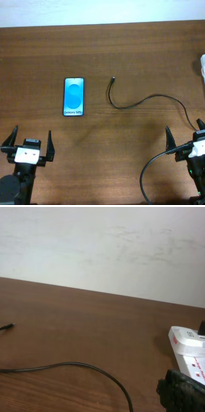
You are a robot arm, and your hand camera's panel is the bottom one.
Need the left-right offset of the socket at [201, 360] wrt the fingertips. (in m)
For the socket at [201, 360]: 0.220 m right.
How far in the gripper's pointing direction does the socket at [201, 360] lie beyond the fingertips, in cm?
Around 18.6 cm to go.
